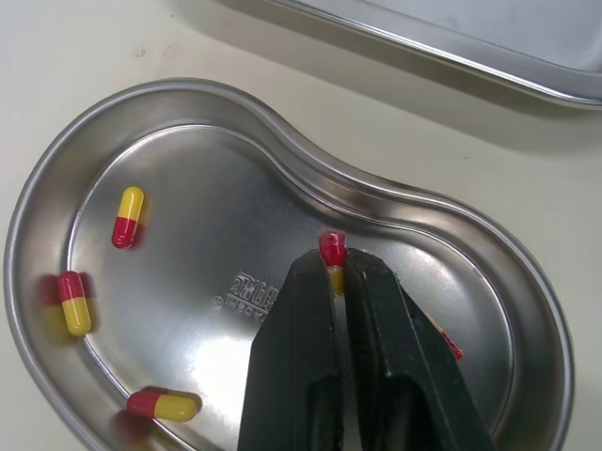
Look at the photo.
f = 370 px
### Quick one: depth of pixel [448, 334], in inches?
About 4.6in.

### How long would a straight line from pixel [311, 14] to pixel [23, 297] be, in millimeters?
About 134mm.

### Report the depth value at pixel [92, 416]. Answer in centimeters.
About 11.5cm.

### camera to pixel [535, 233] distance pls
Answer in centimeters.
About 12.8cm.

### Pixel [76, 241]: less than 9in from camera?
Yep.

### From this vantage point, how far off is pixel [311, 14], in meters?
About 0.128m.

